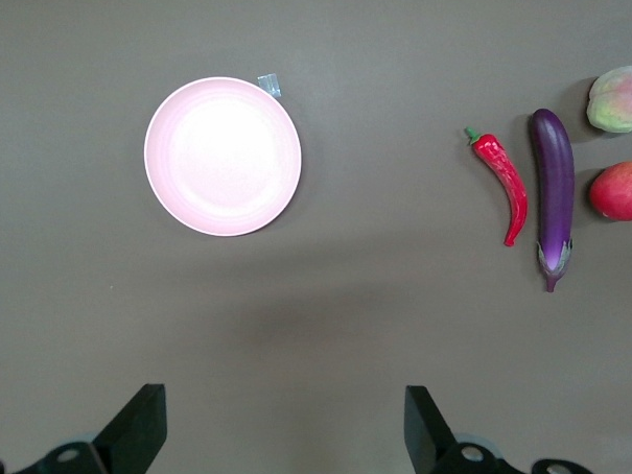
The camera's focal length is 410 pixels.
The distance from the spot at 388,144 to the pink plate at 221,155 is 21.7 cm.
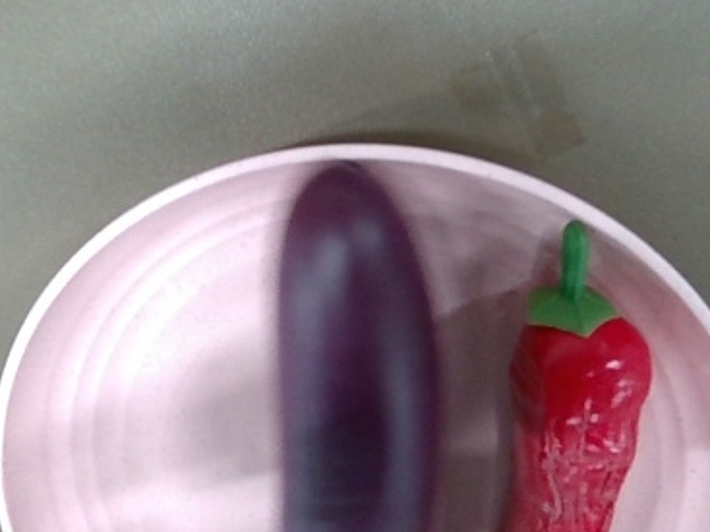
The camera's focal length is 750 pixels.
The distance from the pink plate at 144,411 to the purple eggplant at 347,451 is 6.1 cm.
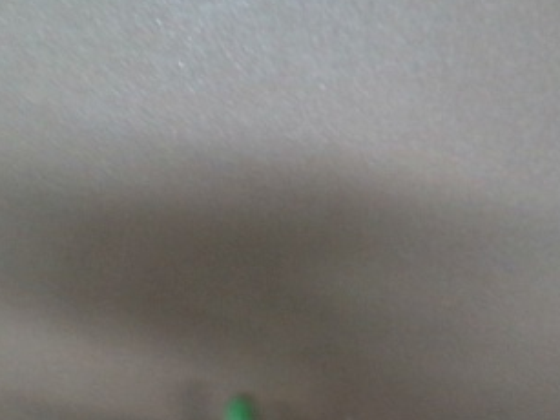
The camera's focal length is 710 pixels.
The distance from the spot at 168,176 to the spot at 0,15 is 4.3 cm.
